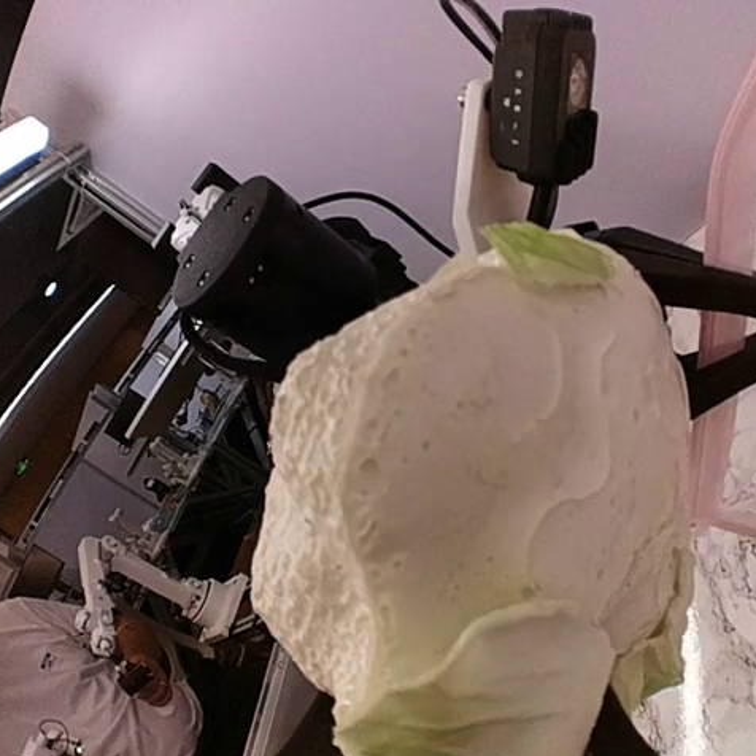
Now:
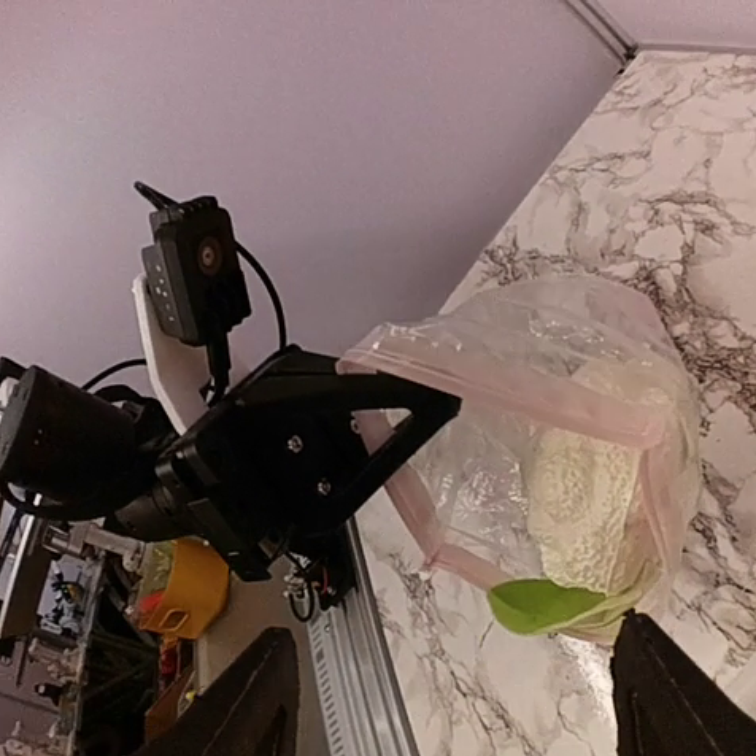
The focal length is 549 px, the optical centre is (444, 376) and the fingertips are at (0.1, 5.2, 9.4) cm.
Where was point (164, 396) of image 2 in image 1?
[469, 236]
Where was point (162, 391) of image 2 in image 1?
[469, 230]
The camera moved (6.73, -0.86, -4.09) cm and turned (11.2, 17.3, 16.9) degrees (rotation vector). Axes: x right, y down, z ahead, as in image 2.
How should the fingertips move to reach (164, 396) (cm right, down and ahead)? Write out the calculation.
Same point in image 1: (469, 236)
Lens distortion: too large to triangulate
Depth by eye ≈ 20.2 cm
Right of the camera ≈ -11.3 cm
Down from the camera ≈ 0.8 cm
Offset = (right, down, depth) − fingertips = (-11.3, 0.8, 20.2) − (0.1, 5.2, 9.4) = (-11.4, -4.4, 10.8) cm
Between the fingers? no
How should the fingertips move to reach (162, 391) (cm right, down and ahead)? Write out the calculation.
Same point in image 1: (469, 230)
Lens distortion: too large to triangulate
Depth by eye ≈ 20.0 cm
Right of the camera ≈ -11.3 cm
Down from the camera ≈ 0.6 cm
Offset = (right, down, depth) − fingertips = (-11.3, 0.6, 20.0) − (0.1, 5.2, 9.4) = (-11.4, -4.6, 10.6) cm
Between the fingers? no
